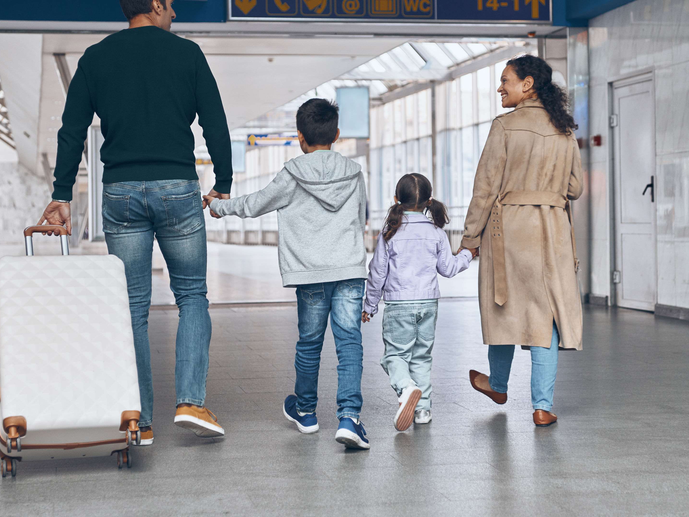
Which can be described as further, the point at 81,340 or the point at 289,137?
the point at 289,137

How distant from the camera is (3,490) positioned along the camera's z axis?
2750mm

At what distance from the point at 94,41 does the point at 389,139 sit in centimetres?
2055

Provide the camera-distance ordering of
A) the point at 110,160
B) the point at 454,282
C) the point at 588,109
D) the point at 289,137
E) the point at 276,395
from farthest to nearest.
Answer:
the point at 289,137, the point at 454,282, the point at 588,109, the point at 276,395, the point at 110,160

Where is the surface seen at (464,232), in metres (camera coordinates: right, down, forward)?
(0.53, -0.11, 3.89)

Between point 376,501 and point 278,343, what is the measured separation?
388 centimetres

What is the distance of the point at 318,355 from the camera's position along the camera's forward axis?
3542mm

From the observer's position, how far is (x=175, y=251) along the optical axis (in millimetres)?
3355

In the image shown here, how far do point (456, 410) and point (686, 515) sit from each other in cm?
157

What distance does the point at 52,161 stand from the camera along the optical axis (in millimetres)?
36367

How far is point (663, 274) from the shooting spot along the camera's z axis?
8.13 m

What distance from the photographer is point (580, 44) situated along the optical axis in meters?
9.40

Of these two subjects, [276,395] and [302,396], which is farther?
[276,395]

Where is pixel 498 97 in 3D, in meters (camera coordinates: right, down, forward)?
(3.83, -3.99, 21.99)

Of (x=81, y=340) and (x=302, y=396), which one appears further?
(x=302, y=396)

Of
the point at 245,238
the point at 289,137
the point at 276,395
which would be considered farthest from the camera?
the point at 245,238

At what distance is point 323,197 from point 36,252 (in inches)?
806

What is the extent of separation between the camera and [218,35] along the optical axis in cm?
897

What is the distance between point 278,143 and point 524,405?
32321mm

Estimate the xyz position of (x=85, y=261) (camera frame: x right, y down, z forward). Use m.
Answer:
(-0.89, 0.01, 3.04)

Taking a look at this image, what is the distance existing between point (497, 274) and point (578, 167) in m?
0.61

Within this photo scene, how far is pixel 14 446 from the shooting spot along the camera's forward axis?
272cm

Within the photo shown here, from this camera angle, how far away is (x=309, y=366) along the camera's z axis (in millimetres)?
3527
